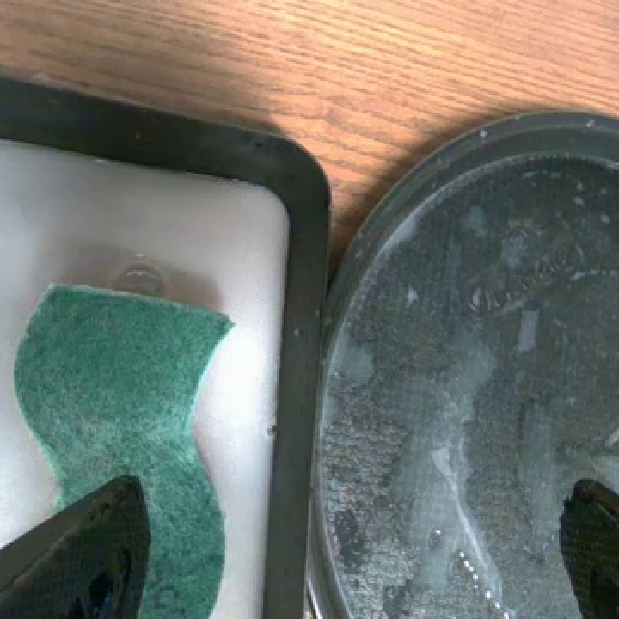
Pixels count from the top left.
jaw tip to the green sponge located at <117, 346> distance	12.4 cm
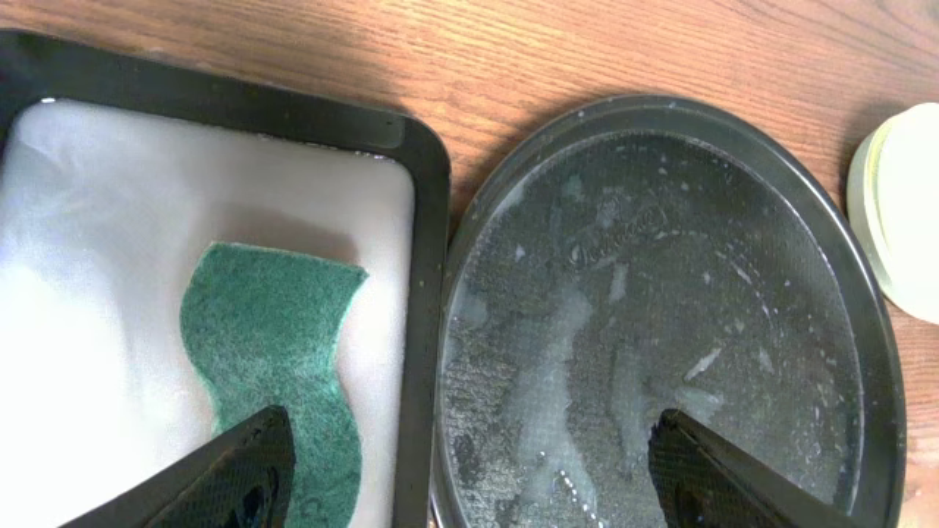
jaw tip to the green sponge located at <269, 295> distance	12.4 cm
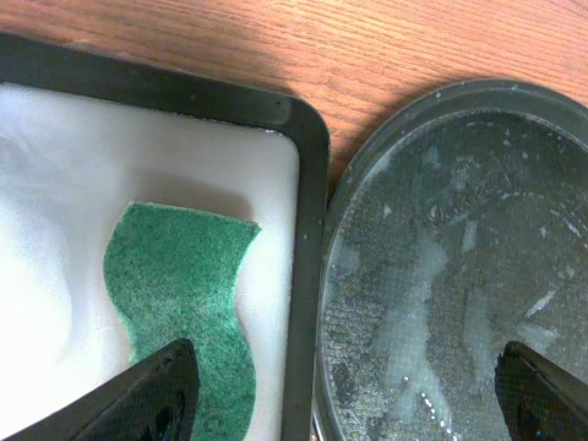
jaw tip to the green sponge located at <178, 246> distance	12.4 cm
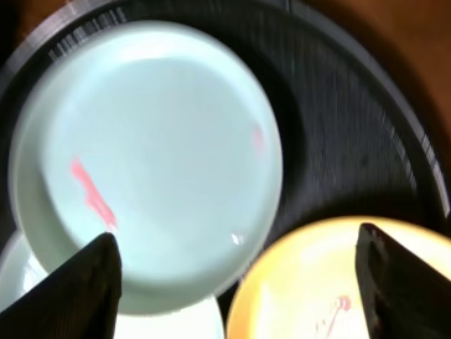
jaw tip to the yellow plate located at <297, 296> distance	18.8 cm
